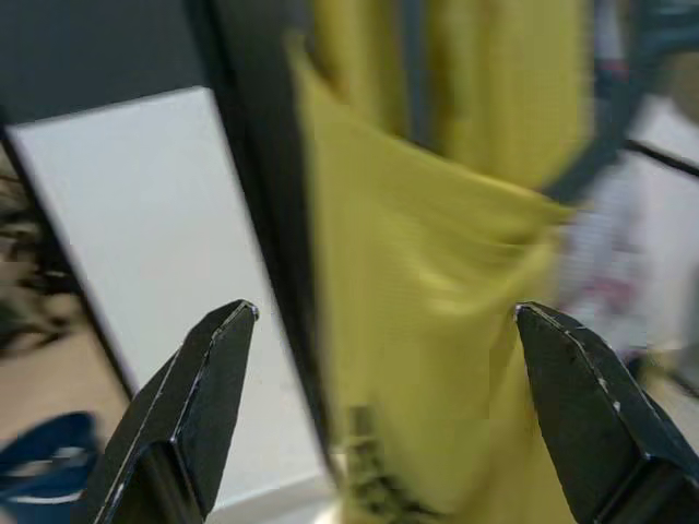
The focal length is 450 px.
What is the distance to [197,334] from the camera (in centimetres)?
8.6

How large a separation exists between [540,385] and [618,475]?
2.8 centimetres

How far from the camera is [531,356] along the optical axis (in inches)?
3.97

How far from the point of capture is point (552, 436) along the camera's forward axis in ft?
0.303

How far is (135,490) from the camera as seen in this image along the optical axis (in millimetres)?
62

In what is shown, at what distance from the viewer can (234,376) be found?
3.63 inches

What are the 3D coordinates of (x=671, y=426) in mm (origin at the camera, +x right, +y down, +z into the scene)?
(49, 26, 68)

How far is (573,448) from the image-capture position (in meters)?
0.084

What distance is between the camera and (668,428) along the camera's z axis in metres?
0.067

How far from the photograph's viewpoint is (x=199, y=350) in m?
0.081

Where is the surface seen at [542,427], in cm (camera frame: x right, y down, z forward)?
(4.2, 3.7, 9.7)

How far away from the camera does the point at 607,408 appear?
0.073 meters

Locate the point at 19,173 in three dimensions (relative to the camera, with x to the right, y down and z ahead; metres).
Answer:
(-0.608, -0.159, 0.801)
